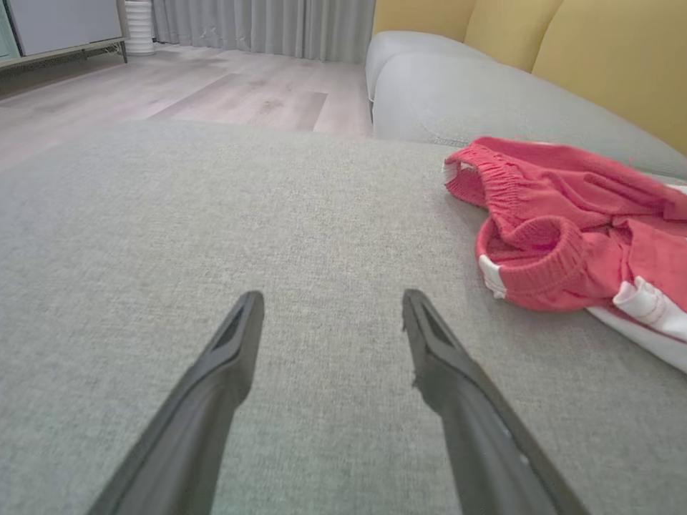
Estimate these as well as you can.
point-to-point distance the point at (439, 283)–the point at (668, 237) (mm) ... 143
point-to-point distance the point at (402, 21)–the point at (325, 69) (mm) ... 797
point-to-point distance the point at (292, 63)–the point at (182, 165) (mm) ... 3180
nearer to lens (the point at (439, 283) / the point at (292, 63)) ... point at (439, 283)
